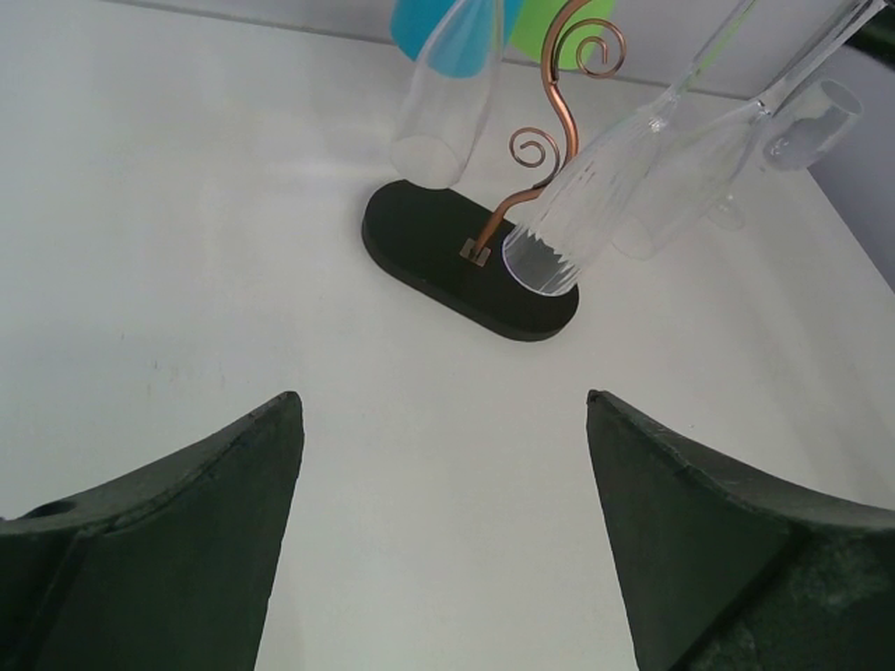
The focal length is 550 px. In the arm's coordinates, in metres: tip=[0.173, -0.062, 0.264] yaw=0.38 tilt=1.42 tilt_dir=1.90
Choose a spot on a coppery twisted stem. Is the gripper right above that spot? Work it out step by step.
Coppery twisted stem: pixel (554, 41)
Spot straight below the gripper: (333, 555)
Offset right in the picture ≈ 0.086 m
Offset up in the picture ≈ 0.281 m
Picture right, in the arm's axes = (cos(yaw), sin(yaw)) = (cos(0.38), sin(0.38)) = (0.929, 0.371)
Picture up, in the arm's axes = (-sin(yaw), cos(yaw)) = (-0.371, 0.929)
Move = offset right × picture right + offset up × picture up = 0.086 × (0.929, 0.371) + 0.281 × (-0.371, 0.929) = (-0.024, 0.293) m
Target = tip + move = (0.173, -0.062) + (-0.024, 0.293) = (0.149, 0.231) m
Length of the move = √((-0.024)² + 0.293²) = 0.294 m
Lined up (within 0.02 m)? 0.294 ≥ 0.02, so no
